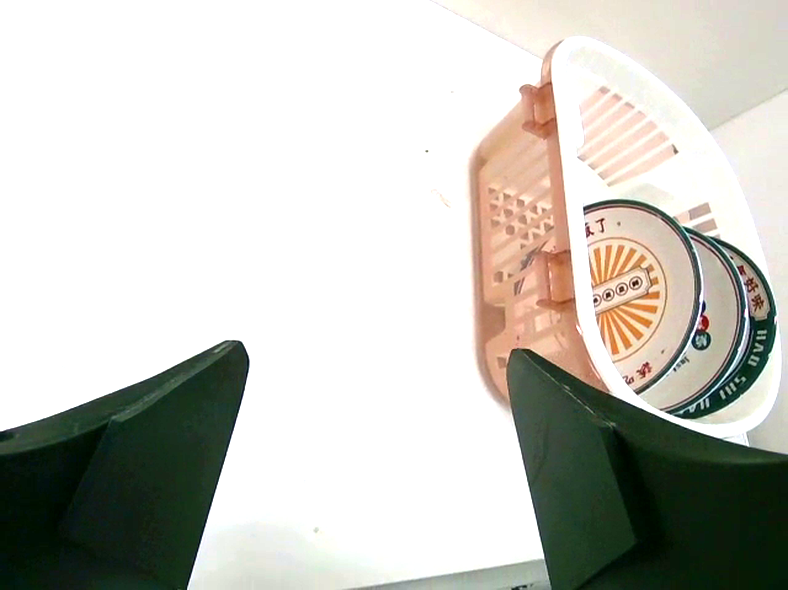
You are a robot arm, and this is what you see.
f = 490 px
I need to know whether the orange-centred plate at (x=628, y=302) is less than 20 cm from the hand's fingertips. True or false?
false
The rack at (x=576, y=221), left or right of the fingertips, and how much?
15.4 cm right
